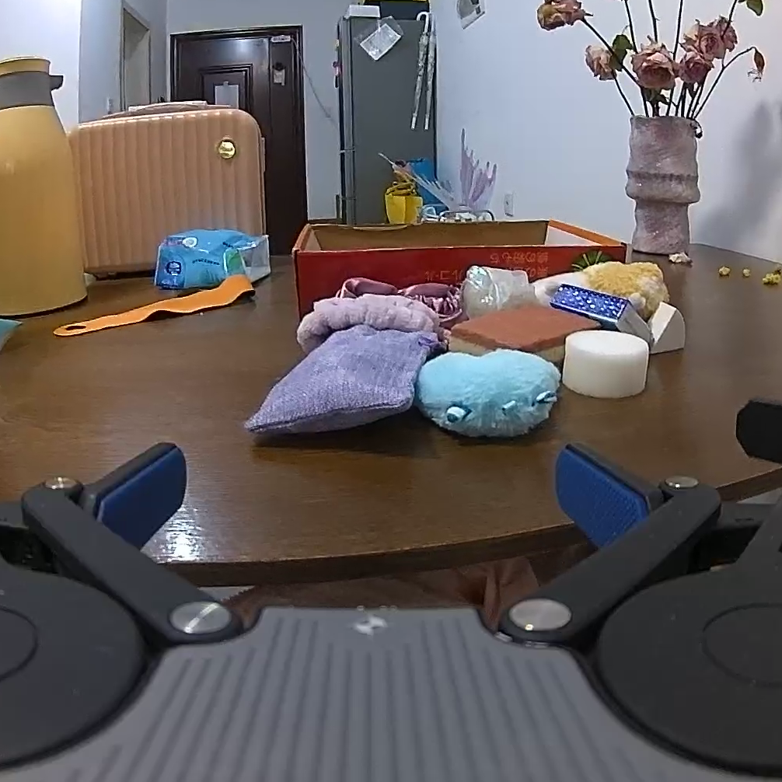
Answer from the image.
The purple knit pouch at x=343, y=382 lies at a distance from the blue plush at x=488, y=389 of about 0.079 meters.
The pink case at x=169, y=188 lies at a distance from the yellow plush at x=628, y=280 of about 0.629 meters.
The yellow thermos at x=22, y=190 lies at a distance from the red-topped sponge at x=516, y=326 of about 0.562 meters.
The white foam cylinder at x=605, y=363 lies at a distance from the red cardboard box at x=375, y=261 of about 0.243 meters.
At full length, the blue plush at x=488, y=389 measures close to 0.081 meters.
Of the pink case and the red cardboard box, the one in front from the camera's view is the red cardboard box.
